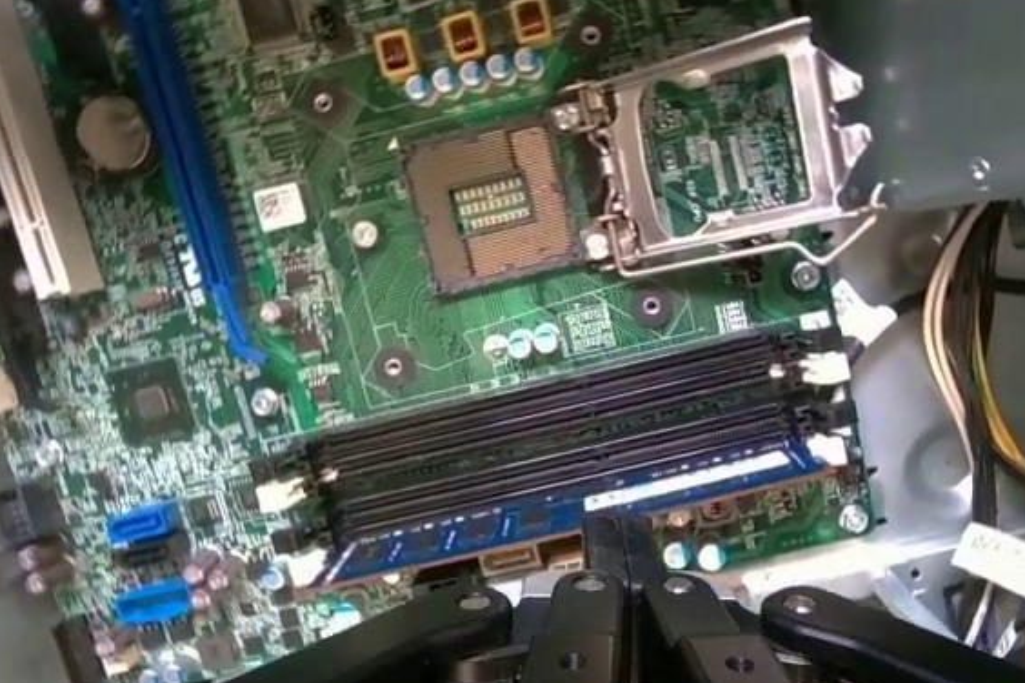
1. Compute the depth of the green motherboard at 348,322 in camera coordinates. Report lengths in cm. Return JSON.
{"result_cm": 20.2}
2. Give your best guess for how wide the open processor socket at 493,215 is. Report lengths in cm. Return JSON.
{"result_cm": 3.9}
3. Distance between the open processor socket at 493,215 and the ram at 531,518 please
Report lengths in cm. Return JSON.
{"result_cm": 8.3}
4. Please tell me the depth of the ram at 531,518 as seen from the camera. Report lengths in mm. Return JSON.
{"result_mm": 191}
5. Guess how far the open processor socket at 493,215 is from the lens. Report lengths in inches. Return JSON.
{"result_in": 7.8}
